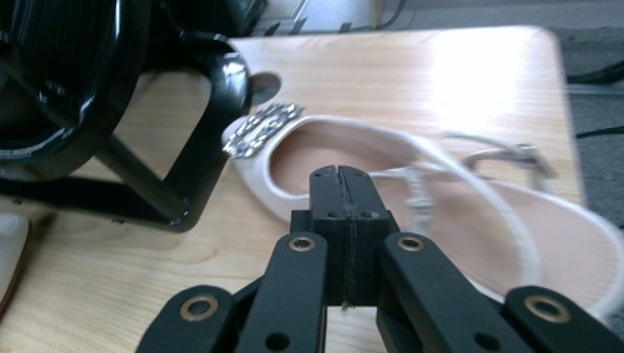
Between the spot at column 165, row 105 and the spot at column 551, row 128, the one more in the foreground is the spot at column 551, row 128.
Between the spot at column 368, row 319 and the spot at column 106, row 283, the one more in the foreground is the spot at column 368, row 319.
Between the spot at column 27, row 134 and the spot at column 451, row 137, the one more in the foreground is the spot at column 27, row 134.
